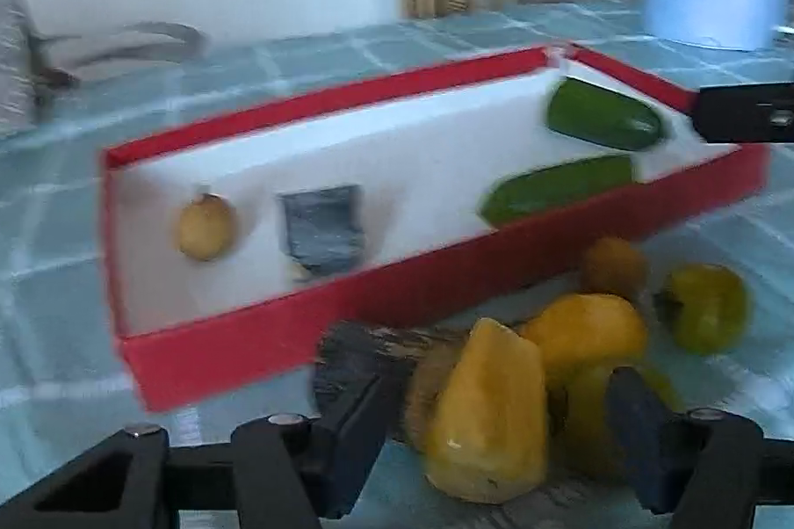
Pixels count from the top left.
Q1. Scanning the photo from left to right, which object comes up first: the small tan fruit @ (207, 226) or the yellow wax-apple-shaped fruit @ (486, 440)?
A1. the small tan fruit

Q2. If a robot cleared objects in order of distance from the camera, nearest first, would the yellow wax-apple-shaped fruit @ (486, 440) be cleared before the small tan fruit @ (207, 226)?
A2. yes

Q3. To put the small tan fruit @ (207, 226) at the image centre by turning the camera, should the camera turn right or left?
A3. left

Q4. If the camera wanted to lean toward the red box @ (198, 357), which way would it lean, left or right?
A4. left

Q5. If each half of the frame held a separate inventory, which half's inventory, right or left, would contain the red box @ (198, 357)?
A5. left

